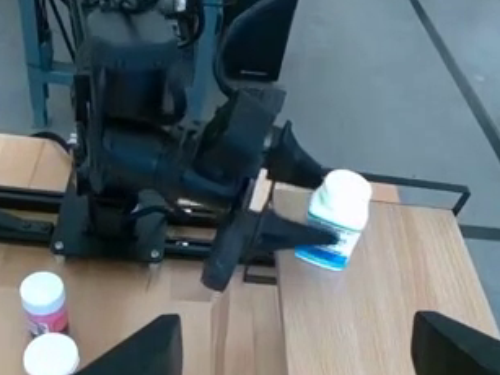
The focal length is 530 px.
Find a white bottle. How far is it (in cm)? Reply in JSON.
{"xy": [341, 199], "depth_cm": 42.6}
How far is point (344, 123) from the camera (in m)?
2.020
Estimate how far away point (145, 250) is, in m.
0.601
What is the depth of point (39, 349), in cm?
45.6
